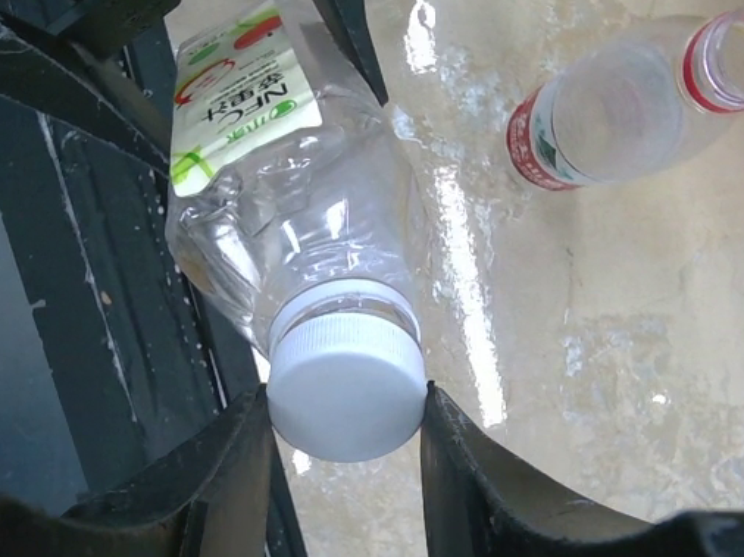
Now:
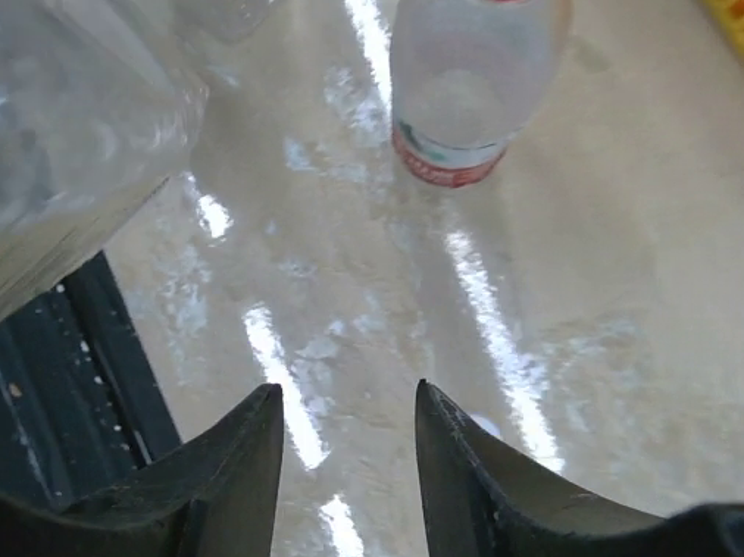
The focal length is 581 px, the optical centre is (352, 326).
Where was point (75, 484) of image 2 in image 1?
[154, 389]
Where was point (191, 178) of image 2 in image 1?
hidden
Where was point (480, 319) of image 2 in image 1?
[536, 301]
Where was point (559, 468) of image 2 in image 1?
[572, 434]
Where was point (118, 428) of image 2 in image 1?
[199, 346]
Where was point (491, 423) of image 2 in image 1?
[525, 391]
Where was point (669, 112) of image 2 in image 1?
[735, 150]
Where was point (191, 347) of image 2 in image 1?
hidden
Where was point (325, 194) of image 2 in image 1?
[424, 167]
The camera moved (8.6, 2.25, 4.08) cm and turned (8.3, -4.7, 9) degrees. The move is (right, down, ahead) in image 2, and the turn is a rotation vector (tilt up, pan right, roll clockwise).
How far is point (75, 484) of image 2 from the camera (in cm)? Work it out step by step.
Match in image 1: (154, 389)
Lens distortion: small
With the camera's turn undone = (154, 389) rotated by (-8.3, 4.7, -9) degrees = (220, 500)
Parallax in x = 220 - 75 = 145 px
Pixels from centre = 220 - 352 = -132 px
Depth = (focal length * move right - pixels from centre * move ahead) / parallax = (581 * 8.6 - (-132) * 4.08) / 145 = (4996.6 - (-538.56)) / 145 = 5535.16 / 145 = 38.2 cm
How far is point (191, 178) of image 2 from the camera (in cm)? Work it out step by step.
Match in image 1: hidden, so can't triangulate
Depth by eye ≈ 37.1 cm
